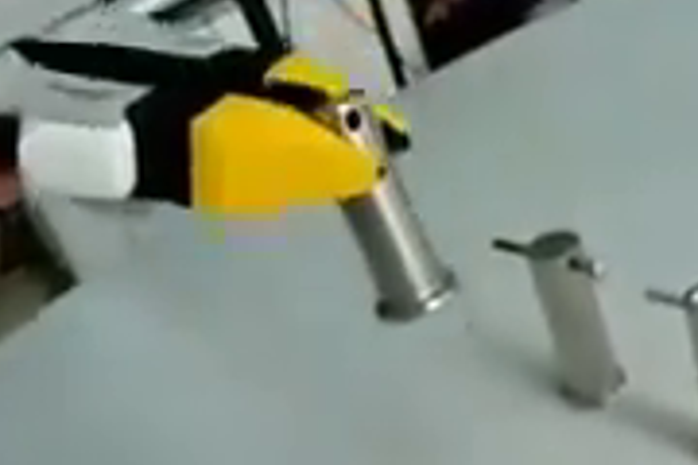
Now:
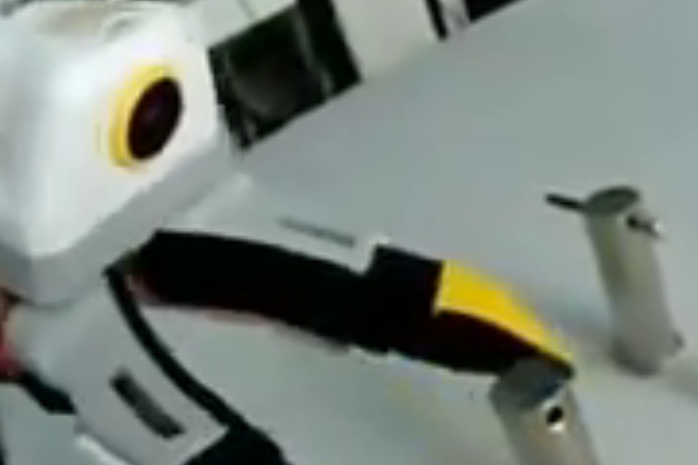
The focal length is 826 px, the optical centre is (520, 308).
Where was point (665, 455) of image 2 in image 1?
out of view
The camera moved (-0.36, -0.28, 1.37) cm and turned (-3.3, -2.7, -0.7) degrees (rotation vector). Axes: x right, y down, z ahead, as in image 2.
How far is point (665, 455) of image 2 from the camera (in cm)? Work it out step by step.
Match in image 1: out of view, so can't triangulate
Depth by eye ≈ 25.2 cm
